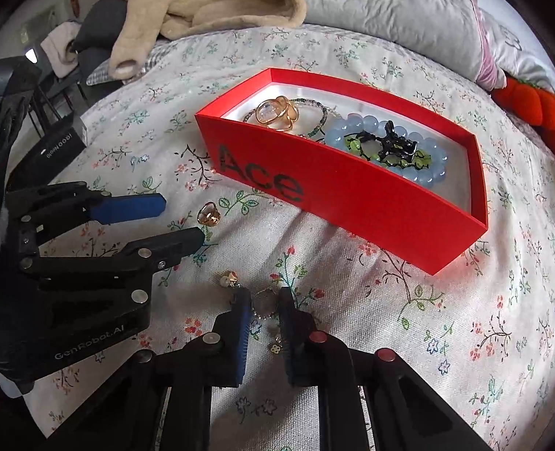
The small gold flower stud near (276, 347) closer than 6.7 centimetres to the lens?
A. No
B. Yes
A
Which is closer to where the photo was taken from, the surface at (295, 416) or the surface at (207, 134)?
A. the surface at (295, 416)
B. the surface at (207, 134)
A
The surface at (407, 299) and the surface at (194, 263): which is further from the camera?
A. the surface at (407, 299)
B. the surface at (194, 263)
B
how much further back is the surface at (224, 51) compared to the surface at (260, 211)
A. 22.7 centimetres
B. 162.1 centimetres
C. 43.7 centimetres
D. 84.2 centimetres
A
In the actual world, the surface at (207, 134) is how far from the small gold flower stud near (276, 347)?
A. 4.5 centimetres
B. 24.7 centimetres
C. 14.0 centimetres
D. 7.9 centimetres
C
What depth would a depth sensor at the camera report for the surface at (127, 236)?
A. 14.2 centimetres
B. 20.5 centimetres
A
Distance between the surface at (295, 416) and the surface at (407, 299) please
A. 19.1 centimetres
B. 12.8 centimetres
C. 8.5 centimetres
C
